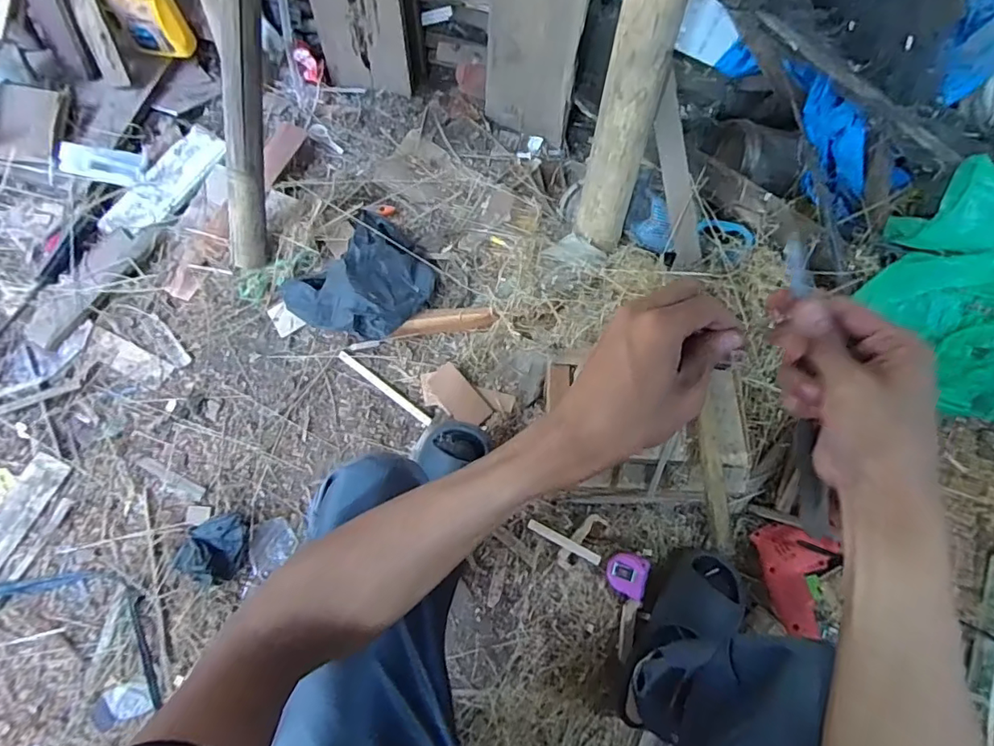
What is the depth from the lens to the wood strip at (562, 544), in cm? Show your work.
Opposite edges: (527, 523), (600, 562)
Physical size parallel to the image plane ≈ 12.6 cm
Apparent size = √((600 - 527)² + (562 - 523)²) = 83 px
Focal length ≈ 540 px
Distance from the camera = focal length · physical size / apparent size = 540 · 12.6 / 83 = 82.0 cm
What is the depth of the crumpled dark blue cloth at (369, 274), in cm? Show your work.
Opposite edges: (310, 325), (407, 234)
Physical size parallel to the image plane ≈ 23.0 cm
Apparent size = √((407 - 310)² + (325 - 234)²) = 133 px
Distance from the camera = focal length · physical size / apparent size = 540 · 23.0 / 133 = 93.4 cm
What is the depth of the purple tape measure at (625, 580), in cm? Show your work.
Opposite edges: (637, 554), (625, 598)
Physical size parallel to the image plane ≈ 6.8 cm
Apparent size = √((637 - 625)² + (598 - 554)²) = 46 px
Distance from the camera = focal length · physical size / apparent size = 540 · 6.8 / 46 = 79.8 cm
